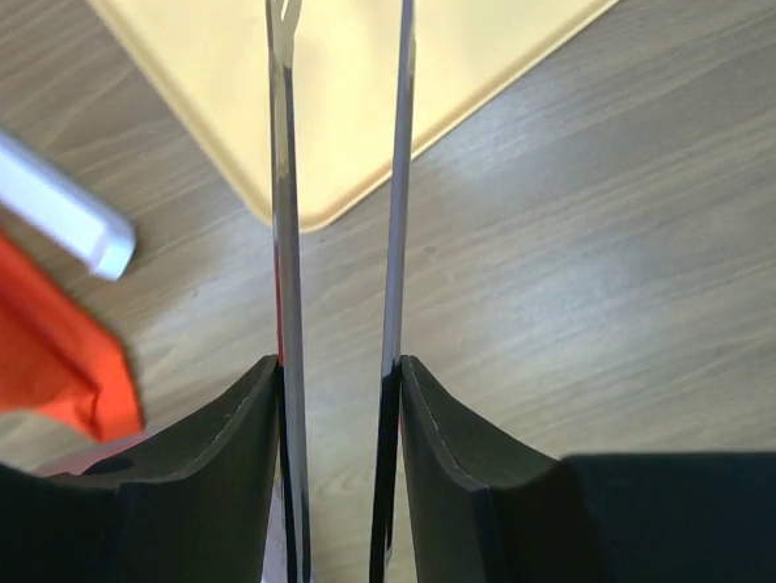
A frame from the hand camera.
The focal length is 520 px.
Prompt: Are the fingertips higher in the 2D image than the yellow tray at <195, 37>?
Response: Nope.

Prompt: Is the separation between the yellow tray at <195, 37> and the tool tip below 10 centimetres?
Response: nope

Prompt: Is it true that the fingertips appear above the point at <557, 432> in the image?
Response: Yep.

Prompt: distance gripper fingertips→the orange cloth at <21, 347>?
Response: 25 centimetres, roughly.

